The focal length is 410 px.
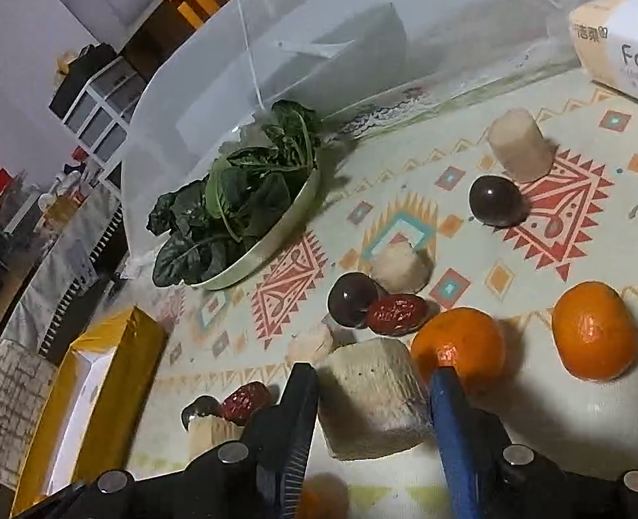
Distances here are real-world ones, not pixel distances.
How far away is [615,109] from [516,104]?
8.0 centimetres

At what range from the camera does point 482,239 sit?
19.9cm

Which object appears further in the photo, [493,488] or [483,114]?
[483,114]

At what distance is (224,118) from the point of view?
51.9cm

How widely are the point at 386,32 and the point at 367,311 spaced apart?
0.25 m

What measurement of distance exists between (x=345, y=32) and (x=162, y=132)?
32.7cm

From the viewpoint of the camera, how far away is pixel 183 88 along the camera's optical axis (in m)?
0.51

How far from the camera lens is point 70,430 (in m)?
0.42

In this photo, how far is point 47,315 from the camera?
50.46 inches

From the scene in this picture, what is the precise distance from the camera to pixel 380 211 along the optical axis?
0.905ft

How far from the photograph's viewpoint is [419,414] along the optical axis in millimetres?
104

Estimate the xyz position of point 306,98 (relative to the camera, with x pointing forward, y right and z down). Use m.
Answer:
(0.341, -0.014, -0.141)

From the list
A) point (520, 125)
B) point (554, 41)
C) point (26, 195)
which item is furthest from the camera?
point (26, 195)

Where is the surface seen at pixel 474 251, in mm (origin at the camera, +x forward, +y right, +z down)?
(198, 79, -5)

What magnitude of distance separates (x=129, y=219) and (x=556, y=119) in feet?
1.90

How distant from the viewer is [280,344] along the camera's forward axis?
0.838ft

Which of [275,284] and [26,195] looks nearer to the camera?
[275,284]

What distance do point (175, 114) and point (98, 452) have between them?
439 millimetres

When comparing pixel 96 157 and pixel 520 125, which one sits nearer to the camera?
pixel 520 125

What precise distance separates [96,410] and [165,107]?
16.22 inches

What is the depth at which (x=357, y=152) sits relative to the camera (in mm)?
359

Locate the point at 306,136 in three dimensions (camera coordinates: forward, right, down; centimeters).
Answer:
(33.4, -1.2, -10.3)

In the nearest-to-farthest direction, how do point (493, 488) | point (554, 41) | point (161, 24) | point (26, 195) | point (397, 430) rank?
point (493, 488) → point (397, 430) → point (554, 41) → point (161, 24) → point (26, 195)
